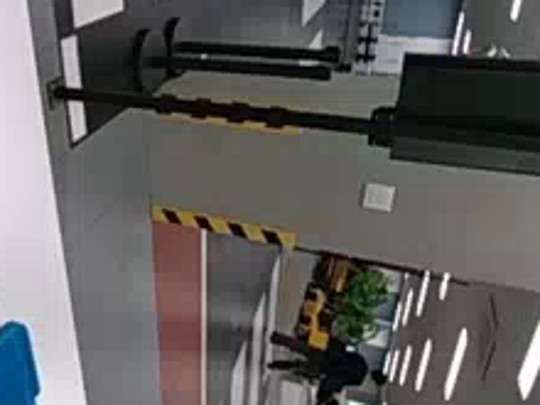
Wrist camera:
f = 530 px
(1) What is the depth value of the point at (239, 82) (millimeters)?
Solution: The point at (239, 82) sits about 2794 millimeters away.
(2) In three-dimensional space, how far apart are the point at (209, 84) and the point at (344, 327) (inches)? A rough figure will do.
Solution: approx 353 inches
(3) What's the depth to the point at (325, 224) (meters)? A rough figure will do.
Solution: About 2.69 meters.
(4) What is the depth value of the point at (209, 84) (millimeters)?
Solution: About 2745 millimeters.
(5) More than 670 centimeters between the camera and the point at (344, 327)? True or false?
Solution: true
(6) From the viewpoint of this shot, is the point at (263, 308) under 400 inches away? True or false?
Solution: true
